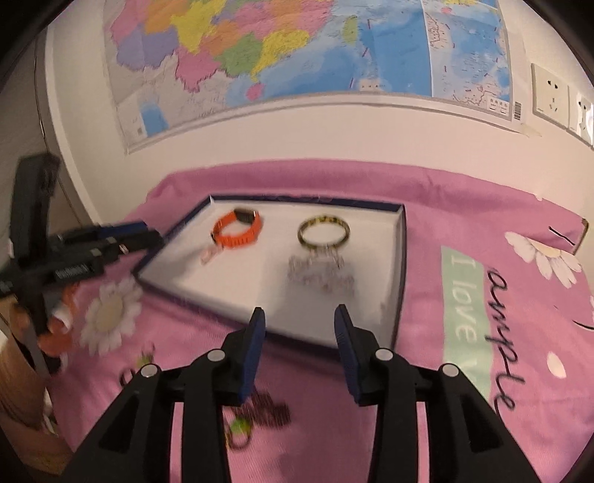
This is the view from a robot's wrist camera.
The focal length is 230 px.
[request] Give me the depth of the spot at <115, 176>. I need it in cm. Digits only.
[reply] 62.1
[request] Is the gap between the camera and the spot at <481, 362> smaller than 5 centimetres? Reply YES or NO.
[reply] NO.
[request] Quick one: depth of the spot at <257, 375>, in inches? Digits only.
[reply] 6.2
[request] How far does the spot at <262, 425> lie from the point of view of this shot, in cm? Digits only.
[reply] 12.8
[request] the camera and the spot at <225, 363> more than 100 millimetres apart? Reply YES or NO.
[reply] NO.
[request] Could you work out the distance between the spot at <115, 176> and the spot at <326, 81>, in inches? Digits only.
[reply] 32.5
